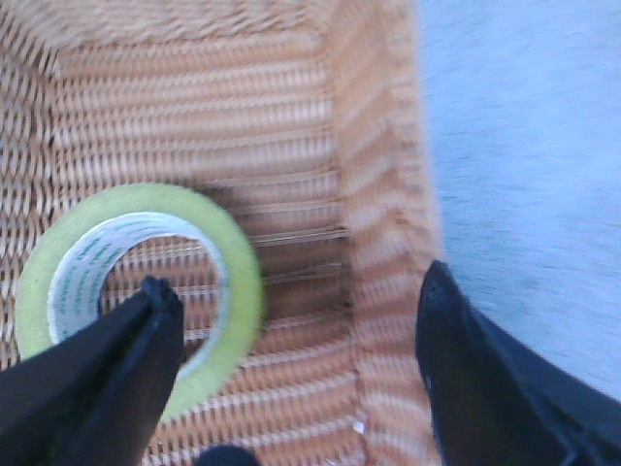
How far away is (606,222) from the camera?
30.4cm

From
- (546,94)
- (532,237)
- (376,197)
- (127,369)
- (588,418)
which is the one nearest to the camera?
(588,418)

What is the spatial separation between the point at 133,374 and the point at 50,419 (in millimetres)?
21

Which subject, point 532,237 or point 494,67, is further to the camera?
point 494,67

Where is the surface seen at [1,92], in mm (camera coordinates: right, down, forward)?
(-173, -66, 268)

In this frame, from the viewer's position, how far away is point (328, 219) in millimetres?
283

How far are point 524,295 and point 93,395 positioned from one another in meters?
0.274

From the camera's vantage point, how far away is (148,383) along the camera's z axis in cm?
9.3

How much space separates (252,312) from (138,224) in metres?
0.075

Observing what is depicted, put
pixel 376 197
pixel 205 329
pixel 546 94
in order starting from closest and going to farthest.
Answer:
pixel 376 197 < pixel 205 329 < pixel 546 94

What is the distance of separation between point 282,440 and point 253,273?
0.100m

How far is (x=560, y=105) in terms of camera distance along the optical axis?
12.67 inches

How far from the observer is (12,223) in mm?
262

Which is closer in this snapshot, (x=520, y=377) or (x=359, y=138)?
(x=520, y=377)

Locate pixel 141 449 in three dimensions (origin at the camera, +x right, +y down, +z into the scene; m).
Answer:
(-0.033, 0.047, 0.094)

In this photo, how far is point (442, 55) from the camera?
1.073 ft

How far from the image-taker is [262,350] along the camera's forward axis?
268 millimetres

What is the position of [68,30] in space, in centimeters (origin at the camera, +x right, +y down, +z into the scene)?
(-14.8, -11.0, 29.2)

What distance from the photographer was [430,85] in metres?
0.321

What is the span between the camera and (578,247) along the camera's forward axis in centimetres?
30.0

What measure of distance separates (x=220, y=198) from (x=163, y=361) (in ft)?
0.633

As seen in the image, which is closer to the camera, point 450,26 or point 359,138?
point 359,138

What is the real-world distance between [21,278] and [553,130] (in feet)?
1.057
